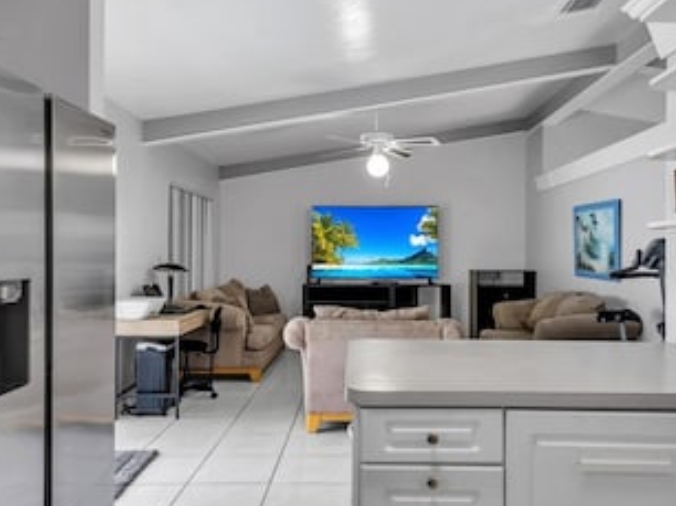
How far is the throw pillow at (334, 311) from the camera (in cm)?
497.3
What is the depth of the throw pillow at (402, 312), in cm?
501.8
